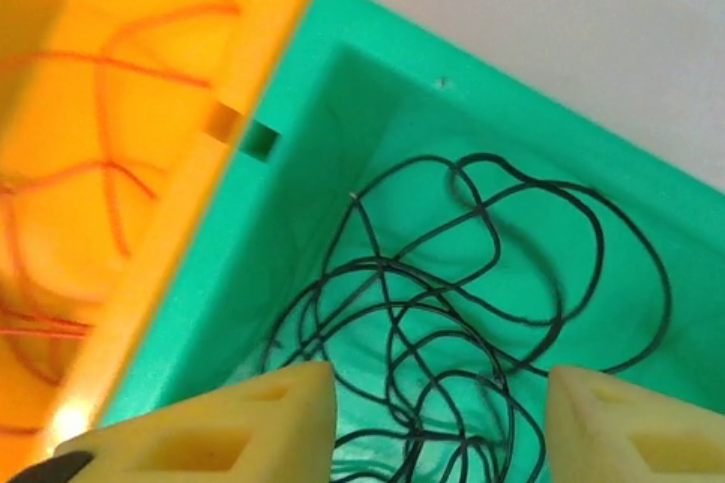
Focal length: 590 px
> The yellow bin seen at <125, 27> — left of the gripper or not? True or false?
True
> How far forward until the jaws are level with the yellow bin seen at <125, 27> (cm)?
13.0
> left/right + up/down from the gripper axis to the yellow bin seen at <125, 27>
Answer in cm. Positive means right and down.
[-10.7, -3.0]
